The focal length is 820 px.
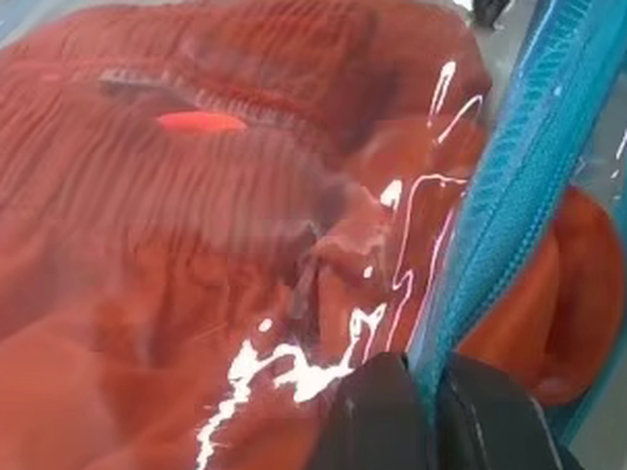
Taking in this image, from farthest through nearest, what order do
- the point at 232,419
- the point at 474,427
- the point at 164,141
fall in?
the point at 164,141 > the point at 232,419 > the point at 474,427

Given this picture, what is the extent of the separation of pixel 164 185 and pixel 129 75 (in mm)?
35

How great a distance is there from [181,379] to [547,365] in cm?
5.6

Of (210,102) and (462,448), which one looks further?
(210,102)

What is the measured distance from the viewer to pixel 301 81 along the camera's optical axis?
161 mm

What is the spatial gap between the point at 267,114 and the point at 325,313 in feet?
0.17

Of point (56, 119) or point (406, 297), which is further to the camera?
point (56, 119)

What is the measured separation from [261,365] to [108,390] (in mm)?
25

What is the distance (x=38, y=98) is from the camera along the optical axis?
175mm

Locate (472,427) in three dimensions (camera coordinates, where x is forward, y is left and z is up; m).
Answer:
(0.072, -0.014, -0.017)

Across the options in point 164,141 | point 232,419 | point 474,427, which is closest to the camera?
point 474,427

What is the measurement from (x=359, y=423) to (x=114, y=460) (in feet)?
0.19

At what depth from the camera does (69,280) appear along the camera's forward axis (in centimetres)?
14.5

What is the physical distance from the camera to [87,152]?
161 millimetres

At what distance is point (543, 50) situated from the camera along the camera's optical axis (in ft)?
0.38

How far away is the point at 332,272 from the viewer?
12.6 centimetres

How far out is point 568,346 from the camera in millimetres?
128

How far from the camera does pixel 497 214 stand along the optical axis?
98mm

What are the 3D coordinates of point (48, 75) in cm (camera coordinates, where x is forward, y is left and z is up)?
(18.0, 5.7, 3.4)

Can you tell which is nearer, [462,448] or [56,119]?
[462,448]

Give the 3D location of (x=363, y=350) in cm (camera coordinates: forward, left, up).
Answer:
(11.2, -0.7, -1.6)

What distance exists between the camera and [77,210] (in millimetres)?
153

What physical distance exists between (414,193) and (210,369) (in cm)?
4.3
